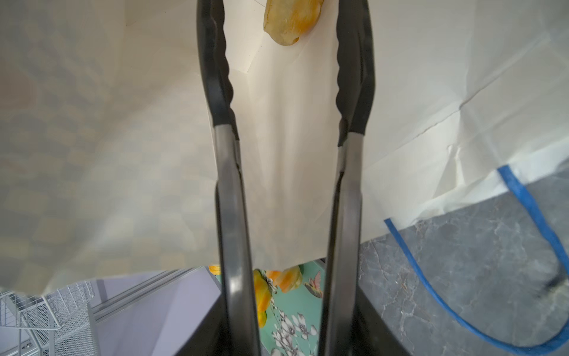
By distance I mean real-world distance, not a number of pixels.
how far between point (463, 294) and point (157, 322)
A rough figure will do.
Around 77 cm
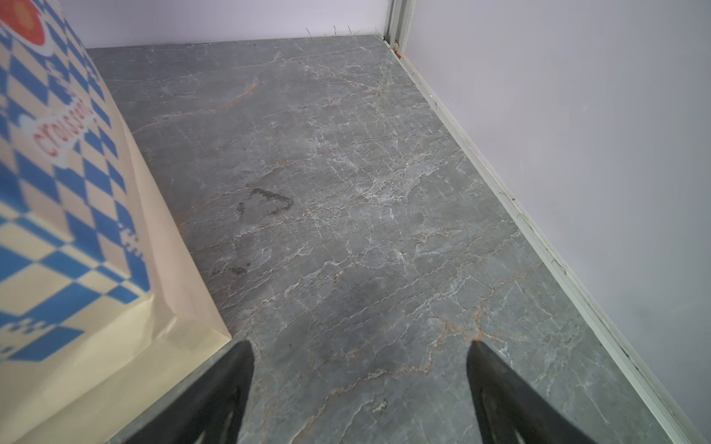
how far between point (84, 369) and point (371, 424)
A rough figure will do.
Around 15 cm
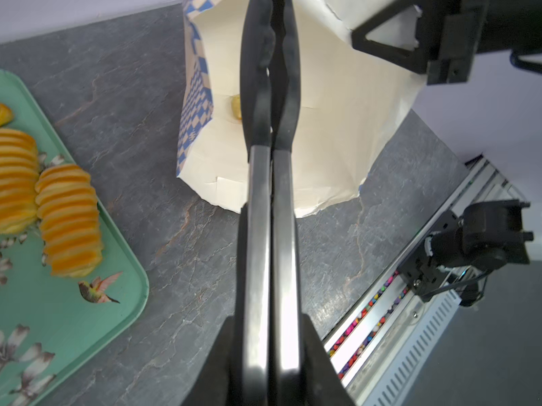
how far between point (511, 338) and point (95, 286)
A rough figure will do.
Around 70 cm
